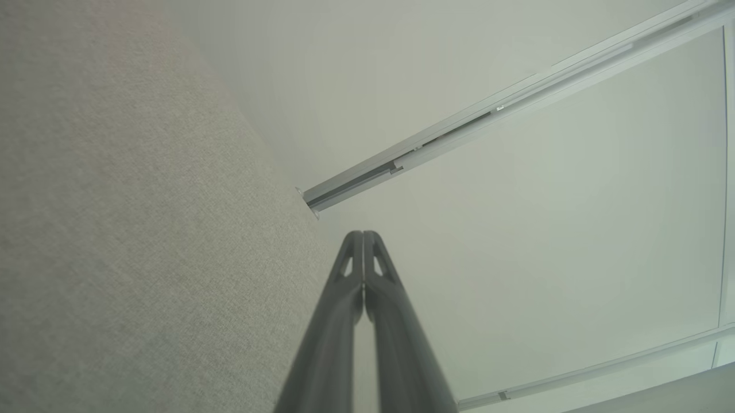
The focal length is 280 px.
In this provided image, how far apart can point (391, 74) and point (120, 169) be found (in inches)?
22.52

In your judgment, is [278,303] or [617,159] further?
[617,159]

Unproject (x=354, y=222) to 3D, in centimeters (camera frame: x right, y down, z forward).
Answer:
(-3.8, 1.0, 79.5)

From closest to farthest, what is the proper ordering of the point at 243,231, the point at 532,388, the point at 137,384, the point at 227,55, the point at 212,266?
the point at 137,384 → the point at 212,266 → the point at 243,231 → the point at 227,55 → the point at 532,388

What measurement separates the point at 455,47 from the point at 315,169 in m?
0.420

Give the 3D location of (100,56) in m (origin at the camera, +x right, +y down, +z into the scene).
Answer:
(-0.191, -0.117, 0.189)

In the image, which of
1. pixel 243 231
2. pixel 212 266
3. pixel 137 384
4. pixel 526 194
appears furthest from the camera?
pixel 526 194

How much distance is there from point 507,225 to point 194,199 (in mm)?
770

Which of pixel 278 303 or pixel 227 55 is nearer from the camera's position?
pixel 278 303

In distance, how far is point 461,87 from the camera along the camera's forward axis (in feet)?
2.053

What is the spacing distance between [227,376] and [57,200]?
13.5cm

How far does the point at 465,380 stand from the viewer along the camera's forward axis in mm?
1051

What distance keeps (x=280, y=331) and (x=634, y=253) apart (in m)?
1.025

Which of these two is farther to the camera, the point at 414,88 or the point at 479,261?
the point at 479,261

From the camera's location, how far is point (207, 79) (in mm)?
302

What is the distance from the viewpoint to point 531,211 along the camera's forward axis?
0.757 meters

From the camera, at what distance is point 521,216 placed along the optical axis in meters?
0.764

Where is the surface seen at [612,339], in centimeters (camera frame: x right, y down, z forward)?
(84.8, 41.7, 93.5)

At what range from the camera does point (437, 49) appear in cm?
59.3

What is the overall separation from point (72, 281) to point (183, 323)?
0.194 ft

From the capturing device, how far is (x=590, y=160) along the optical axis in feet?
2.273

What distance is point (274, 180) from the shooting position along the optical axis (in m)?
0.337

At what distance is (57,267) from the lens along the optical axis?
12.2 cm
